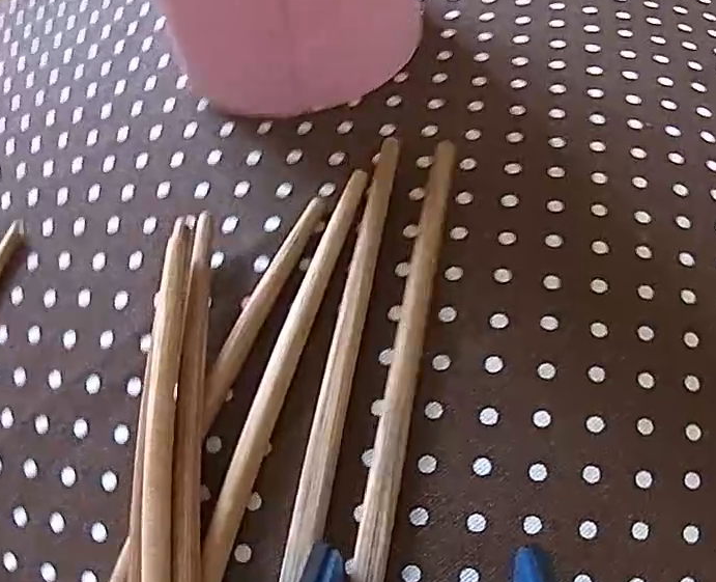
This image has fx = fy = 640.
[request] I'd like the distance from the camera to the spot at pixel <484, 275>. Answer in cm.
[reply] 14.1 cm from the camera.
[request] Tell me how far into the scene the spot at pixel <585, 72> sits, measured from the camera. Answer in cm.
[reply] Roughly 17.4 cm from the viewpoint.
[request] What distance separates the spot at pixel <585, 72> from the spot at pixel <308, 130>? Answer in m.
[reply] approx 0.083 m
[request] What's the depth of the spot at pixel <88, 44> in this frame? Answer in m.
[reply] The spot at pixel <88, 44> sits about 0.204 m away.
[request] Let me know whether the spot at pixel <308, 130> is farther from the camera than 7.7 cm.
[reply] Yes
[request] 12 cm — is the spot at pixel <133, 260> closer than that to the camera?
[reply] No
